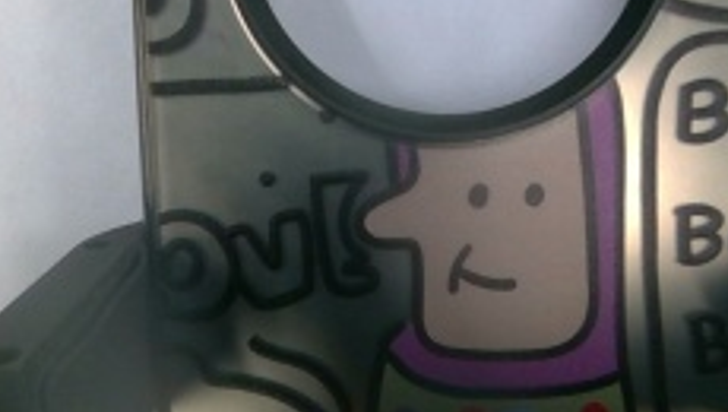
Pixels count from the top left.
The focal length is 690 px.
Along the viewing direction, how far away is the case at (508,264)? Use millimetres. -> The case at (508,264) sits about 75 mm away.
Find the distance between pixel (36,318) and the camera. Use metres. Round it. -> Its depth is about 0.06 m.
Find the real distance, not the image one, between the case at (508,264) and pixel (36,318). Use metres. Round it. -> My estimate is 0.05 m.
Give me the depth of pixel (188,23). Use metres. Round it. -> 0.08 m or so.
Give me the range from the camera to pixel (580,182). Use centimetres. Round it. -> Depth: 7 cm.
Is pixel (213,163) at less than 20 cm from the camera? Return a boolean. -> True
